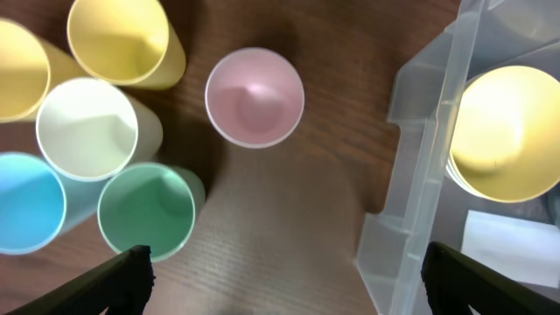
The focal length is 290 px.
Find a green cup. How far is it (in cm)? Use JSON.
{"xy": [154, 195], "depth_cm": 29.4}
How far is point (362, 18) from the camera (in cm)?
30.7
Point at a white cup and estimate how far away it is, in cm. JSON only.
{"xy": [100, 132], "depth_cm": 28.1}
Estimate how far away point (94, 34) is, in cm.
23.1
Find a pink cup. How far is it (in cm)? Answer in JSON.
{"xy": [255, 99], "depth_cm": 30.2}
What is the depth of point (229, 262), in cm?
31.3
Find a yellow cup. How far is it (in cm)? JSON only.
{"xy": [125, 44], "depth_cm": 26.9}
